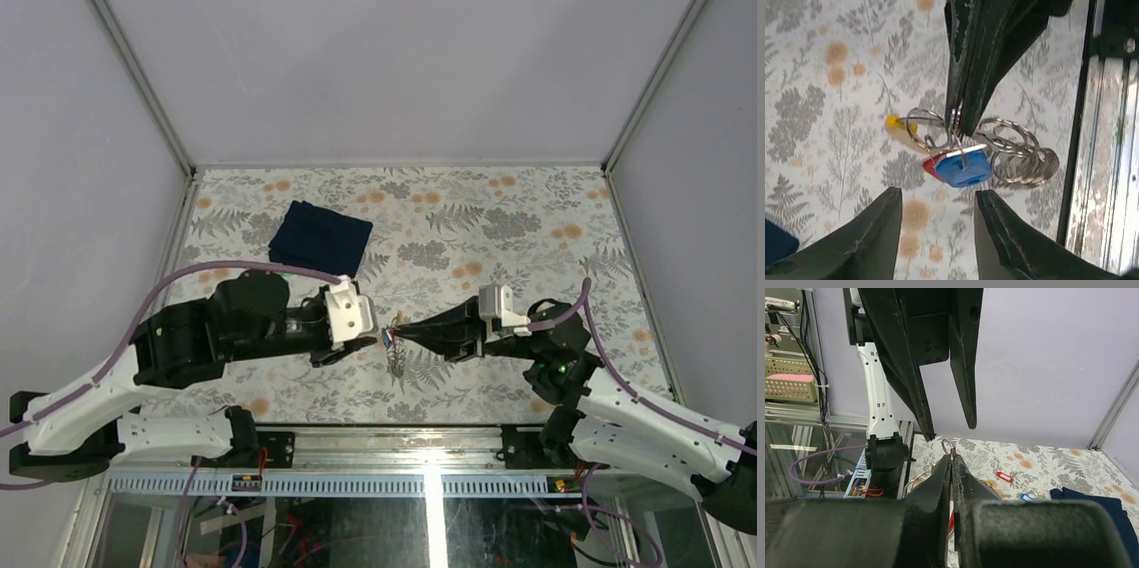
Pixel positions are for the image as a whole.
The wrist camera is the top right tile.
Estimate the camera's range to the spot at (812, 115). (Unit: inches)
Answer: ~23.3in
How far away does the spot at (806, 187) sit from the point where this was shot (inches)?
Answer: ~22.0in
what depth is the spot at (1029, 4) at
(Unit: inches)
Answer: ~6.5in
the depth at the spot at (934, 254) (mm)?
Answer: ~488mm
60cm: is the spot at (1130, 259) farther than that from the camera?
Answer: no
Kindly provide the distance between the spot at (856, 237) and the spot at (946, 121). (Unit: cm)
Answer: ~7.5cm
